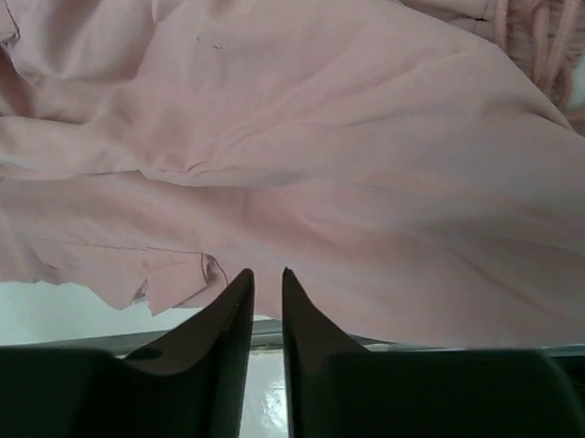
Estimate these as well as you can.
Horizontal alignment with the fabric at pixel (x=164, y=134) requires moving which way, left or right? Left, no doubt.
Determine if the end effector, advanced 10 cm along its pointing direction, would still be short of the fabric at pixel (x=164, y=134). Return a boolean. true
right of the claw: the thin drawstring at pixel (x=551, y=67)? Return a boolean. true
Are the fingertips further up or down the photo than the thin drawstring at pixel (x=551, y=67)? The fingertips are further down in the photo.
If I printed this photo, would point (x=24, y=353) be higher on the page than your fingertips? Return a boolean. False.
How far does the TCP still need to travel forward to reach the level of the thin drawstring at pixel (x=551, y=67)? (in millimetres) It's 93 mm.
